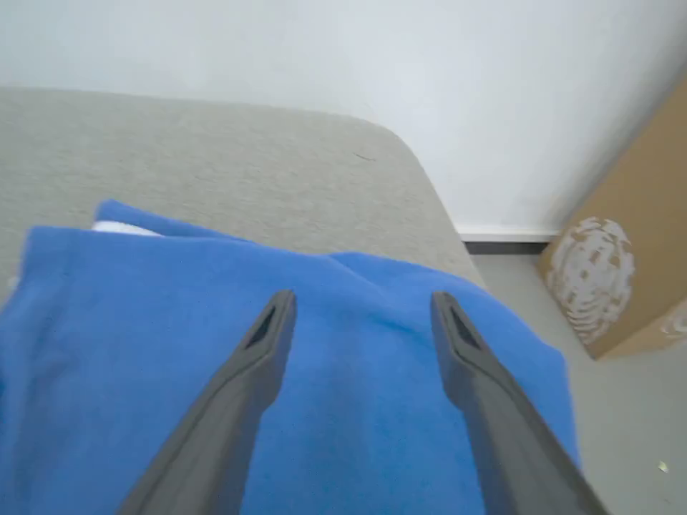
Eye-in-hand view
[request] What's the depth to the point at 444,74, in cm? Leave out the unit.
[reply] 50.9
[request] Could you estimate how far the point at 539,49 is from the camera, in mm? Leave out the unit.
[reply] 494
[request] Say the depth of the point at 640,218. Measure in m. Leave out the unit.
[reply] 0.617
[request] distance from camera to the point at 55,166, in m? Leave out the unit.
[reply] 0.248
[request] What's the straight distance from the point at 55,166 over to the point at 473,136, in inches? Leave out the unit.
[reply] 22.2
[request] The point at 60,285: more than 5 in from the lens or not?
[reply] yes
